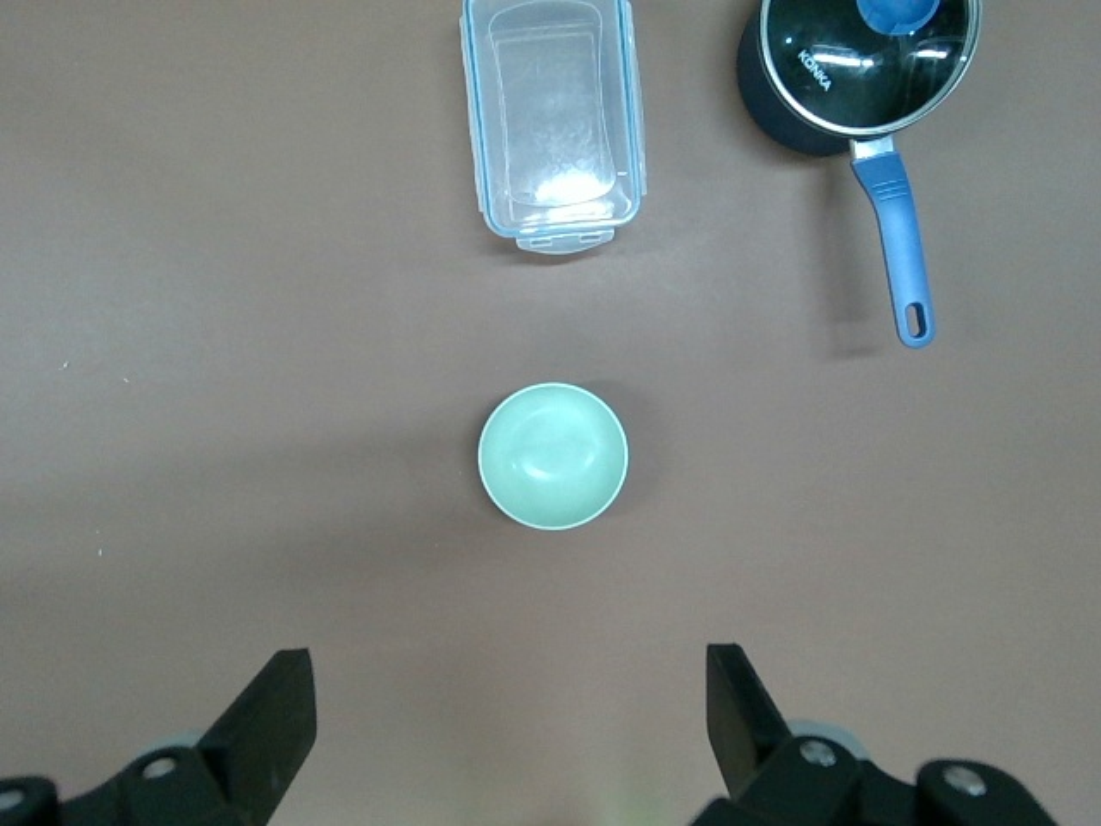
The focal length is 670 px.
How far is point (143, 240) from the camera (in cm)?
61.8
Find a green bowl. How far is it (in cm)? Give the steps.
Position in the image: (553, 448)
Endpoints: (479, 456), (627, 456)
Apparent size = 627 - 479 = 148 px
Actual size: about 13.8 cm
Distance = focal length * actual size / apparent size = 670 * 13.8 / 148 = 62.5 cm
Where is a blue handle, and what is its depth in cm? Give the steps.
Position in the image: (881, 172)
Endpoints: (876, 156), (926, 344)
Apparent size = sqrt((926 - 876)^2 + (344 - 156)^2) = 195 px
Actual size: about 15.8 cm
Distance = focal length * actual size / apparent size = 670 * 15.8 / 195 = 54.3 cm
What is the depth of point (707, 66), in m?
0.594
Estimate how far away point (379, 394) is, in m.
0.638
